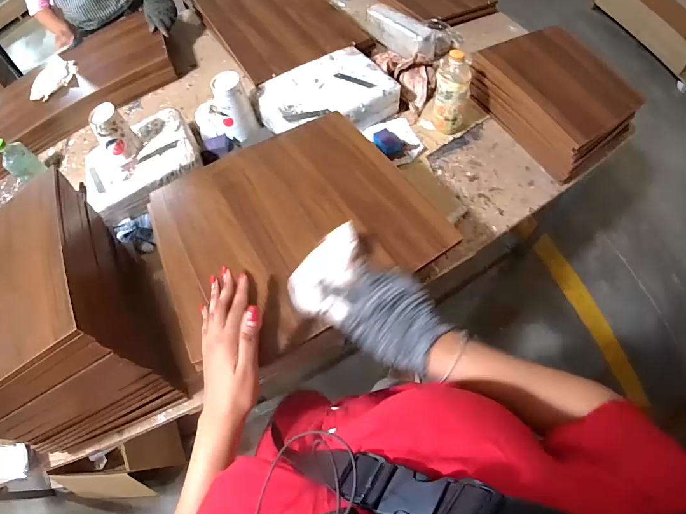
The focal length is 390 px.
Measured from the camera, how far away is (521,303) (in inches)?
62.80

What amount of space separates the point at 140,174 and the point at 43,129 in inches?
19.60

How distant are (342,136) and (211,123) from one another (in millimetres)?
433

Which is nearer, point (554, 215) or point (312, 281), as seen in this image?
point (312, 281)

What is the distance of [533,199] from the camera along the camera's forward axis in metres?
0.764

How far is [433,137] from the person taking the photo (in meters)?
0.851

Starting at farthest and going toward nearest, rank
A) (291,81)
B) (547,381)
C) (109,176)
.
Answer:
(291,81) → (109,176) → (547,381)

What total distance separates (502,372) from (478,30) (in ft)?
3.479

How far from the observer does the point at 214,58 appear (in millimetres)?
1005

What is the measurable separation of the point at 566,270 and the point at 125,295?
1863 mm

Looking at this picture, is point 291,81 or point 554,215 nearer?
point 291,81

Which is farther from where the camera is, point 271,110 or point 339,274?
point 271,110

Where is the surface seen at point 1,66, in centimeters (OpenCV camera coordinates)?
(-196.7, -107.6, 139.5)

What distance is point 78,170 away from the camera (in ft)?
2.980

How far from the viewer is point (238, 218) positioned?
0.557 meters

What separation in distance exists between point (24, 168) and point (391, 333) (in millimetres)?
1077

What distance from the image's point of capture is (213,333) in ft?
1.430

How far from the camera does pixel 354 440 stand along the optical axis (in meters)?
0.281

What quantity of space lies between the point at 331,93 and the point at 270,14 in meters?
0.418

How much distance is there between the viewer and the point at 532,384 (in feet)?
1.189

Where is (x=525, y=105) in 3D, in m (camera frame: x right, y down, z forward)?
(0.396, -0.318, 0.728)

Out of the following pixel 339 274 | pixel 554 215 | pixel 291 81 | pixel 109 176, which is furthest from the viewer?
pixel 554 215

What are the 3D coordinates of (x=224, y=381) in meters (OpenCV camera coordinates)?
(-0.126, 0.136, 0.393)
